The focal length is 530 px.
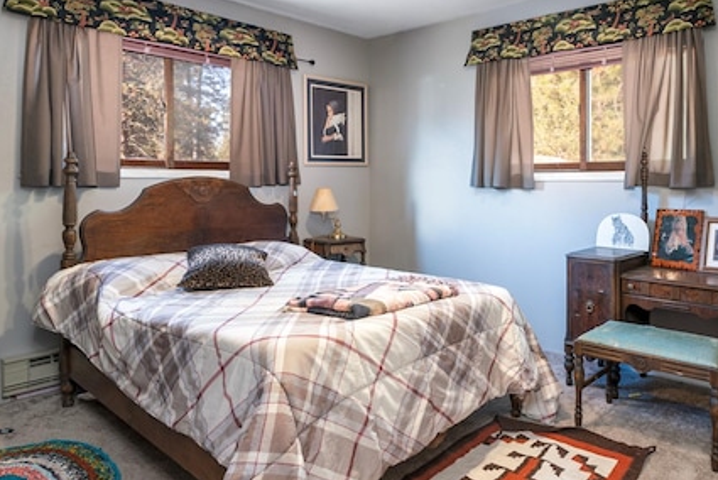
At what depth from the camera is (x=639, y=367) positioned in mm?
2436

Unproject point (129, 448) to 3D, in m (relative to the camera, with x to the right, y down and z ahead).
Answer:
(-1.06, 0.97, 2.58)

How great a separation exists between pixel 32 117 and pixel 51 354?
1375 mm

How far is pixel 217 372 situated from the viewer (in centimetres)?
186

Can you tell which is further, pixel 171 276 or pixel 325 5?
pixel 325 5

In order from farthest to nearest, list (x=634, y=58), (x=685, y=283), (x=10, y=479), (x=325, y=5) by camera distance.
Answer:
(x=325, y=5) > (x=634, y=58) > (x=685, y=283) > (x=10, y=479)

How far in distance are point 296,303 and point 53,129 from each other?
1913 mm

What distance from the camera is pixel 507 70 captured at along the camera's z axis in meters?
3.89

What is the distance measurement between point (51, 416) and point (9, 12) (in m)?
2.22

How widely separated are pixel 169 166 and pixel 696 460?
3465 millimetres

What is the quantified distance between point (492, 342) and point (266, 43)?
2867 mm

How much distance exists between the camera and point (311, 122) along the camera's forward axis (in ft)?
14.7

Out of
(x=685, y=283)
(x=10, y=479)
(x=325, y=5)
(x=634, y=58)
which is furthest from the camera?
(x=325, y=5)

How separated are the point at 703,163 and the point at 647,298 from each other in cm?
90

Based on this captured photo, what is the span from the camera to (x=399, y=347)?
205 centimetres

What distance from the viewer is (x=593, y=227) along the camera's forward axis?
11.8ft

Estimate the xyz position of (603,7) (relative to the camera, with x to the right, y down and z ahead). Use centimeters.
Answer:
(163, -154, 339)

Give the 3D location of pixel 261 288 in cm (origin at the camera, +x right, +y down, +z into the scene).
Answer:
(-54, 26, 299)

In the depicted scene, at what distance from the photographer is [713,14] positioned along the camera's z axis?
2976 mm

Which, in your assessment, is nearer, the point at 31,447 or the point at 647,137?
the point at 31,447

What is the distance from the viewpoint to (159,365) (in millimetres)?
2144

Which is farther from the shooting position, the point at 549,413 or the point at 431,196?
the point at 431,196

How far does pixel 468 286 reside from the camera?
273cm
